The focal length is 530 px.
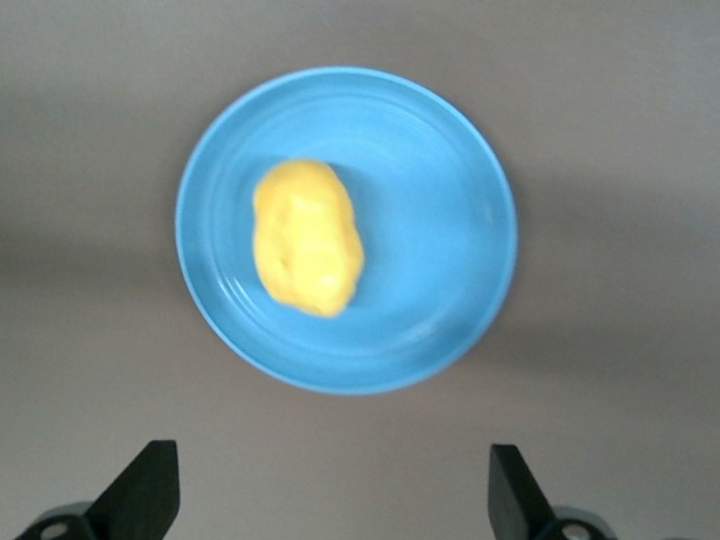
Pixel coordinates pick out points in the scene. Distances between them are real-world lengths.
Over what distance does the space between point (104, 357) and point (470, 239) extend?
0.262 m

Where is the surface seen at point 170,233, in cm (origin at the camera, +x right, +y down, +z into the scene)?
(-12.0, -2.4, 33.7)

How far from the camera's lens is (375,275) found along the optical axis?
1.089 ft

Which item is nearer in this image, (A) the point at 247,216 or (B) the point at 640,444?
(A) the point at 247,216

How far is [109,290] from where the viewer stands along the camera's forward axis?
1.159 ft

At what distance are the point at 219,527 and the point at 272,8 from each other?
0.372m

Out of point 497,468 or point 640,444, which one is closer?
point 497,468

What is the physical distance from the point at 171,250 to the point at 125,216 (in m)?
0.035

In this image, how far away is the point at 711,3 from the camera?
27.6cm

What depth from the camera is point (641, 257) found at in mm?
325

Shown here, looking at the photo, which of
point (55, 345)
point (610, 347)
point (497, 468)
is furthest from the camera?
point (55, 345)

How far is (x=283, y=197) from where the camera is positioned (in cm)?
27.8

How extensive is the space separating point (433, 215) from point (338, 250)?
69mm

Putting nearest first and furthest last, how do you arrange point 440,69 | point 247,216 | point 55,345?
point 440,69
point 247,216
point 55,345

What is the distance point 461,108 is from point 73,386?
32.5cm

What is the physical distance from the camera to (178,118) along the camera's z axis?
1.028ft

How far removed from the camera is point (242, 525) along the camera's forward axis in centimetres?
41.4

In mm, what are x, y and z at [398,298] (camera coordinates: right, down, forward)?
(24, 18, 336)

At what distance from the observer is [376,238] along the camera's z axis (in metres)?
0.324

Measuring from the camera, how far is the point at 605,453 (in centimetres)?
37.3

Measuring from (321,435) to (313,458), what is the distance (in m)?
0.022

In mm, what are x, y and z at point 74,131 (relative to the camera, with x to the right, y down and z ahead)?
(-172, -83, 319)

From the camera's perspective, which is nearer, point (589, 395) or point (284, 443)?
point (589, 395)
